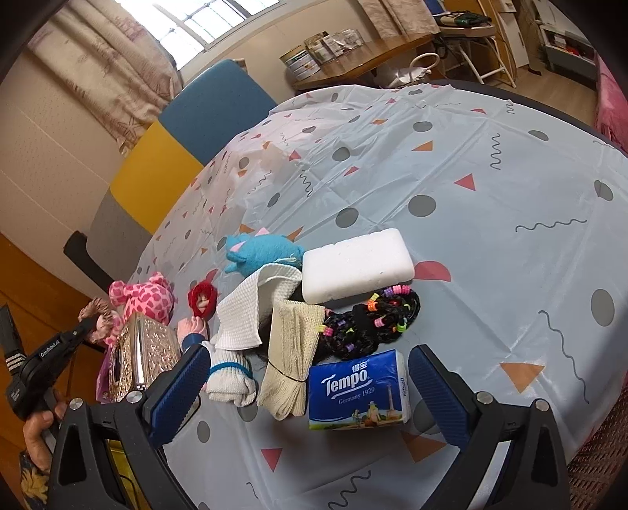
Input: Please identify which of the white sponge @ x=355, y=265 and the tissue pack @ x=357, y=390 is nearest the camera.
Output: The nearer one is the tissue pack.
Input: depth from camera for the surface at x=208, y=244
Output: Looks like 493 millimeters.
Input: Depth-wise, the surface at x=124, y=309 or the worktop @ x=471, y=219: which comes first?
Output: The worktop @ x=471, y=219, it seems.
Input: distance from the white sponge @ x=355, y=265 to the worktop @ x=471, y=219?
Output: Estimated: 125 millimeters.
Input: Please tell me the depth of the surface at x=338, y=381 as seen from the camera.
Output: I'd say 164 millimeters.
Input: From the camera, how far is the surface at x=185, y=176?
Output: Roughly 813 millimeters from the viewpoint.
